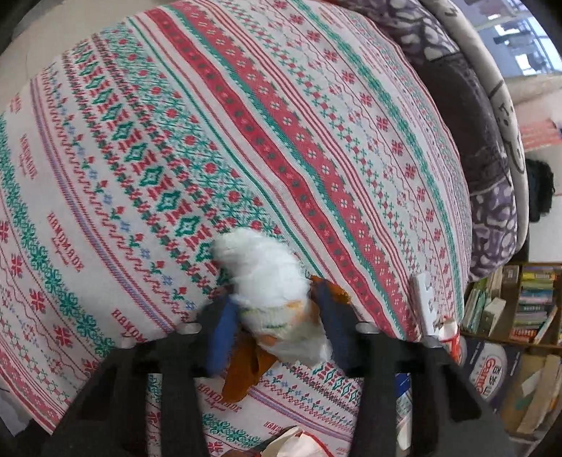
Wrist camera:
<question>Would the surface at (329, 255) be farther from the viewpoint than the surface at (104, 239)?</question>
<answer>Yes.</answer>
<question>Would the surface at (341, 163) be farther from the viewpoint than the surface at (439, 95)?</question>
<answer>No.</answer>
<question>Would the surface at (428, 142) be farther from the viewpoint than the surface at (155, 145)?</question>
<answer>Yes.</answer>
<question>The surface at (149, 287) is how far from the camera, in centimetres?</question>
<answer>Approximately 10.5 cm.</answer>
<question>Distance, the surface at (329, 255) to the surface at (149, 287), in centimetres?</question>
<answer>Approximately 12.0 cm.</answer>
